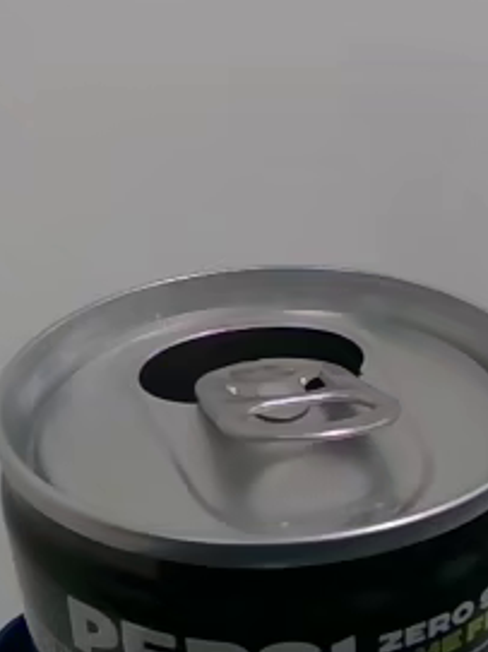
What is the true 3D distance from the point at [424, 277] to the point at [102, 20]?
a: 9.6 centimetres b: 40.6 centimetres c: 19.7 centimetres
c
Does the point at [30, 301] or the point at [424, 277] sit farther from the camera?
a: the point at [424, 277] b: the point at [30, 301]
a
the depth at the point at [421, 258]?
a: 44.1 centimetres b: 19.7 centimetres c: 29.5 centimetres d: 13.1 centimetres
a
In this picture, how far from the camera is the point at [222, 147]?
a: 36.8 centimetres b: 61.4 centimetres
a
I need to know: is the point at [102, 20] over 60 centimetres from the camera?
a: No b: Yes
a
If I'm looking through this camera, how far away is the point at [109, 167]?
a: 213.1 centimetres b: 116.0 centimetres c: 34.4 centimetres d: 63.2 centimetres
c
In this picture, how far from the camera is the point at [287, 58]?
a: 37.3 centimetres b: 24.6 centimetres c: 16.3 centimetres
a
